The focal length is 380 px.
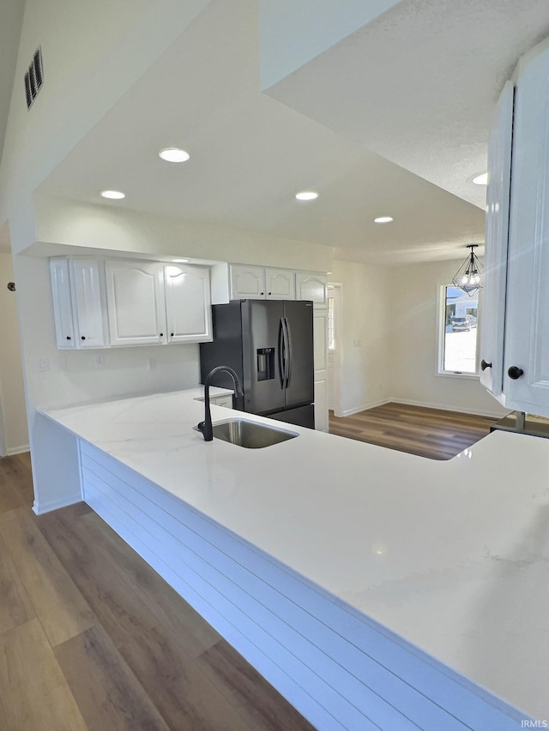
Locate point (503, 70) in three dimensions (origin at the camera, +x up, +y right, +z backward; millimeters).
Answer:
(739, 575, -954)

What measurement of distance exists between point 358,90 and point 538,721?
4.52 feet

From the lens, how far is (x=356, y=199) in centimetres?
257

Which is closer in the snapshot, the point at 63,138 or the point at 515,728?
the point at 515,728

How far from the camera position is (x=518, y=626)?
0.75 meters

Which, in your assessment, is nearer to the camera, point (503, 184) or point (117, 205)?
point (503, 184)

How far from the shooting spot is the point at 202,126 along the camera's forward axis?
1.56m

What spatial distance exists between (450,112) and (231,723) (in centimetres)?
228

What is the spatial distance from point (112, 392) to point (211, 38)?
2.70m

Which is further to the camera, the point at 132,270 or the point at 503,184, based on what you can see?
the point at 132,270

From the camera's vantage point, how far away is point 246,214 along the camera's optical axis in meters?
2.91

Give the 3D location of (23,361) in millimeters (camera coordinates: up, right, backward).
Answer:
(32, -1849, -2807)

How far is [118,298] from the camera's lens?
2871mm

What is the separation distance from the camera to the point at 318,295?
429cm

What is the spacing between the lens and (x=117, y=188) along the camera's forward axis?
2.29 meters

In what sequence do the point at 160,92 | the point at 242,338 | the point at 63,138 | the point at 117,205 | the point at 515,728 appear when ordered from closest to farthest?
the point at 515,728 → the point at 160,92 → the point at 63,138 → the point at 117,205 → the point at 242,338

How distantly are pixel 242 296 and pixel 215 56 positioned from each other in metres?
2.29

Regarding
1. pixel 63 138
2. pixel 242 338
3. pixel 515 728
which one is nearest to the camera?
pixel 515 728

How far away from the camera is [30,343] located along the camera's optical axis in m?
2.80

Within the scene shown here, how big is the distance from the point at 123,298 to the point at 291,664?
250cm

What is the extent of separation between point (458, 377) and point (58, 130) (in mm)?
5784

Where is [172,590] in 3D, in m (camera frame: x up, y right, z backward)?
(-1.29, -0.58, -2.17)

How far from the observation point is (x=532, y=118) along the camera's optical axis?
88 centimetres
